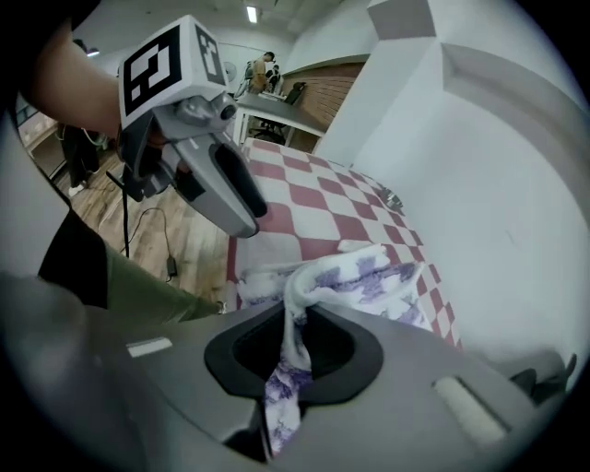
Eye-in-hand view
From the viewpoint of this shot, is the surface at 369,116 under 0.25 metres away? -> No.
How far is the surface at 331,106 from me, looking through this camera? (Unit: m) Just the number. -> 1.074
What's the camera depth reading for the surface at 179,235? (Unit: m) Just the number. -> 0.866
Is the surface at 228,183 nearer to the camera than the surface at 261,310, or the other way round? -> surface at 261,310
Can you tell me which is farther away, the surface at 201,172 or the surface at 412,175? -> surface at 412,175
